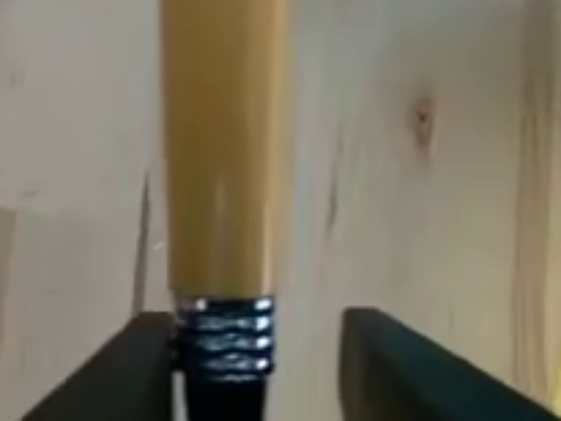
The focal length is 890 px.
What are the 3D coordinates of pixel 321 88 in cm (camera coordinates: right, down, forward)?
(1.1, -3.5, 26.1)

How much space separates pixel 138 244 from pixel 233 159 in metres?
0.142

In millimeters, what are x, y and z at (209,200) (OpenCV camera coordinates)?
(-8, -1, 96)

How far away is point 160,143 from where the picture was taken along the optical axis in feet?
0.783

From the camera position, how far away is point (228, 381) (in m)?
0.095

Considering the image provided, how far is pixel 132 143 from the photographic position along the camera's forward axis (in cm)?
23.6

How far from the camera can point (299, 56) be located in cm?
25.9

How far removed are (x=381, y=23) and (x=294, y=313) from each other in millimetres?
92

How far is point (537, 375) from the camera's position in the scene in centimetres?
28.2

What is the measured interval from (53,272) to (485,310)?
132 mm

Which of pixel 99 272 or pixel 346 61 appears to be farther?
pixel 346 61

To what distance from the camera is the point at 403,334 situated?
0.334 feet

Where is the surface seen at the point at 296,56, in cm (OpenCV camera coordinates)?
(0.4, -4.5, 25.9)

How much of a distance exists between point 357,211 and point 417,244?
22 mm

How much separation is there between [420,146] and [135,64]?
0.090 meters

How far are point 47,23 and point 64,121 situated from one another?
2.7cm

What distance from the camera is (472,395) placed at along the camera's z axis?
8.5 centimetres

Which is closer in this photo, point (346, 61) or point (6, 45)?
point (6, 45)

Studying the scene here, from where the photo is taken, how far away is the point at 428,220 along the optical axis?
272mm

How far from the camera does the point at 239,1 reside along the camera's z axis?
0.094 meters
